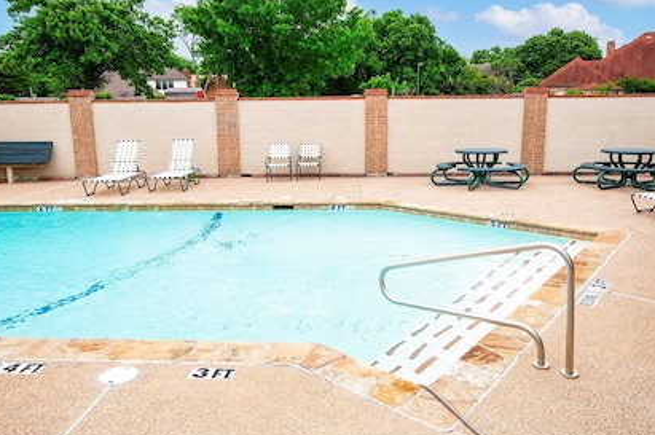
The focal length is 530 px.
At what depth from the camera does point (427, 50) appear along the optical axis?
128 ft

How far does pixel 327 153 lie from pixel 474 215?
209 inches

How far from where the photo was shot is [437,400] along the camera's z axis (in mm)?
2952

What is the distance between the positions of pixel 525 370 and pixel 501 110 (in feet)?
32.6

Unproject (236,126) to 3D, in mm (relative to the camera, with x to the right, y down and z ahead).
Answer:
(-2160, -2182, 12627)

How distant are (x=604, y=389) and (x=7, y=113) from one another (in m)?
13.9

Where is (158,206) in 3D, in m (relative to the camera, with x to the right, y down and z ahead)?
(-3.10, -0.22, 9.82)

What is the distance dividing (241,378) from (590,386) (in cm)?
205

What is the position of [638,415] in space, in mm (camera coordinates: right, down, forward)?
(1629, 1031, 2791)

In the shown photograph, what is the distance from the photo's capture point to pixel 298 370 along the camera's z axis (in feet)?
11.1

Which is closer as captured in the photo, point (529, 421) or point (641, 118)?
point (529, 421)

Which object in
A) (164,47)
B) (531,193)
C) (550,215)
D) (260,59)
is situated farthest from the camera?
(164,47)

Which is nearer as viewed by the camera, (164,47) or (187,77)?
(164,47)

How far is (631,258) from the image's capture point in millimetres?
5509

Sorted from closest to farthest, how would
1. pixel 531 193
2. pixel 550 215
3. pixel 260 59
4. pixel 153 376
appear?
pixel 153 376 < pixel 550 215 < pixel 531 193 < pixel 260 59

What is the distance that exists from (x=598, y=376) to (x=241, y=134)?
34.8ft

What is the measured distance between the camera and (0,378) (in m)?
3.38

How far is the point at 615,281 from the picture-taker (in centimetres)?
485

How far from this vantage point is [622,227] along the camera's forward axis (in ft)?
22.8

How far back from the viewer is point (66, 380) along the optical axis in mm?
3333

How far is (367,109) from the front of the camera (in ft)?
40.4

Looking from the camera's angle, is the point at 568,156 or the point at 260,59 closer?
the point at 568,156

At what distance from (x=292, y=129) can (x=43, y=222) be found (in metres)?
5.67
